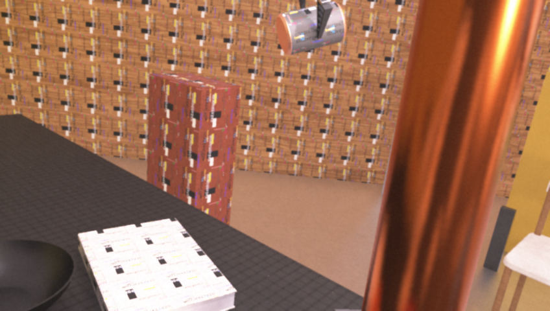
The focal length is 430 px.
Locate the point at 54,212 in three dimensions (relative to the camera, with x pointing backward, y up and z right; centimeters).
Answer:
(-77.0, -10.2, -39.8)

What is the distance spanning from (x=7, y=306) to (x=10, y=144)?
689mm

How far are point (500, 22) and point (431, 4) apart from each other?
42mm

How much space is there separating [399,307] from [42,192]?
2.505 feet

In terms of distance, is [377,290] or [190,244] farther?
[190,244]

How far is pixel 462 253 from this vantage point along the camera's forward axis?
0.946 ft

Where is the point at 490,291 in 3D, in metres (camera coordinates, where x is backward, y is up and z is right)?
(-2.305, -0.732, 1.162)

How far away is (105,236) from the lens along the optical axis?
0.66 meters

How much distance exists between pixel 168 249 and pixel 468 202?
479 millimetres

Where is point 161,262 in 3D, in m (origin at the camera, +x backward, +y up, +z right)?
(-0.612, -0.153, -0.162)

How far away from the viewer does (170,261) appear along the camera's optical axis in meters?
0.62

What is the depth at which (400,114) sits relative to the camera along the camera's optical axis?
302mm

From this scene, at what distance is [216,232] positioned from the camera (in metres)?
0.77

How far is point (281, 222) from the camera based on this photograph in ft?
9.21

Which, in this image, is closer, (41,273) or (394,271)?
(394,271)

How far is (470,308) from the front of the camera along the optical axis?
2138mm

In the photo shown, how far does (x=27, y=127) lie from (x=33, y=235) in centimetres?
66.3

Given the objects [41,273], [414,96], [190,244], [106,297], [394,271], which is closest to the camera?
[414,96]

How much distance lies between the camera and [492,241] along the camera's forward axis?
97.92 inches

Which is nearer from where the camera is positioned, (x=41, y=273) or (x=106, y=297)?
(x=106, y=297)

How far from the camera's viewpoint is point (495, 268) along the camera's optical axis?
2.50 m

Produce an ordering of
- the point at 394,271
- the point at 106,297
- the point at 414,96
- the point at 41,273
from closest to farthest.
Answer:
the point at 414,96
the point at 394,271
the point at 106,297
the point at 41,273

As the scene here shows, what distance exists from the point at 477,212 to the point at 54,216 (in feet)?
2.33
